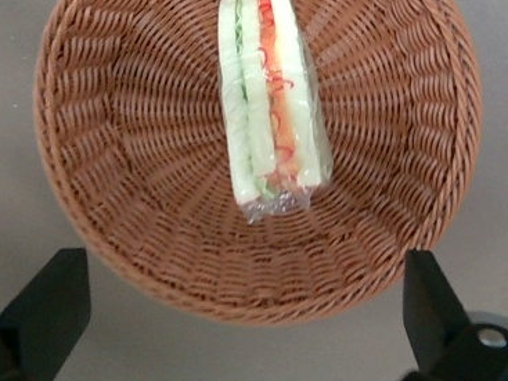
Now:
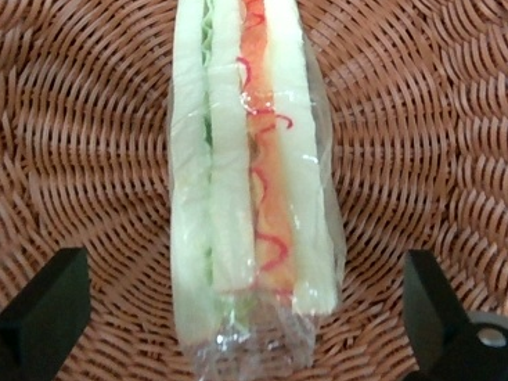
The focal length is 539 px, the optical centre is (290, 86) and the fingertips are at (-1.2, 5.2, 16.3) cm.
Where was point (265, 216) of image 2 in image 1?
[280, 136]
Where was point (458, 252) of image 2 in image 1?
[414, 169]
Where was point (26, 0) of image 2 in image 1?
[118, 17]
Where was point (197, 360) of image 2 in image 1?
[247, 212]
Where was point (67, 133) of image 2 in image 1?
[147, 104]
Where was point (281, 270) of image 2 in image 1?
[290, 164]
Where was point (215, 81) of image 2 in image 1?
[246, 62]
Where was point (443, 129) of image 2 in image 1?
[401, 87]
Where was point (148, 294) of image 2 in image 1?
[208, 211]
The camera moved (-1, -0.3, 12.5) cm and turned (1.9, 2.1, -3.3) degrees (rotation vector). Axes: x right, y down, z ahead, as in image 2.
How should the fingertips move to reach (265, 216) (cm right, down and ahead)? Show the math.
In image 1: (280, 136)
Lens distortion: small
Corrected for the turn = (280, 136) rotated by (-1.9, -2.1, 3.3) degrees = (257, 153)
Shift in y = 153 − 216 = -63 px
Pixels from centre = 153 − 86 = 67 px
Depth = (focal length × move down − pixels from centre × move ahead) ÷ shift = (539 × (-0.3) − 67 × 12.5) ÷ (-63) = (-161.7 − 837.5) ÷ (-63) = -999.2 ÷ (-63) = 15.9 cm
Right of the camera = (x − centre x) × depth ÷ focal length = (265 − 290) × 15.9 ÷ 539 = -0.7 cm
Down from the camera = (y − centre y) × depth ÷ focal length = (216 − 86) × 15.9 ÷ 539 = 3.8 cm
From the fingertips = (right, down, depth) − fingertips = (-0.7, 3.8, 15.9) − (-1.2, 5.2, 16.3) = (0.5, -1.4, -0.4) cm
Between the fingers? maybe
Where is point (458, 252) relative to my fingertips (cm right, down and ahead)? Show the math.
In image 1: (414, 169)
Lens distortion: small
Corrected for the turn = (414, 169) rotated by (-1.9, -2.1, 3.3) degrees = (389, 193)
Shift in x = 389 − 458 = -69 px
Pixels from centre = 389 − 290 = 99 px
Depth = (focal length × move right − pixels from centre × move ahead) ÷ shift = (539 × (-1) − 99 × 12.5) ÷ (-69) = (-539 − 1237.5) ÷ (-69) = -1776.5 ÷ (-69) = 25.7 cm
Right of the camera = (x − centre x) × depth ÷ focal length = (458 − 290) × 25.7 ÷ 539 = 8.0 cm
Down from the camera = (y − centre y) × depth ÷ focal length = (252 − 86) × 25.7 ÷ 539 = 7.9 cm
From the fingertips = (right, down, depth) − fingertips = (8.0, 7.9, 25.7) − (-1.2, 5.2, 16.3) = (9.2, 2.7, 9.4) cm
Between the fingers? no
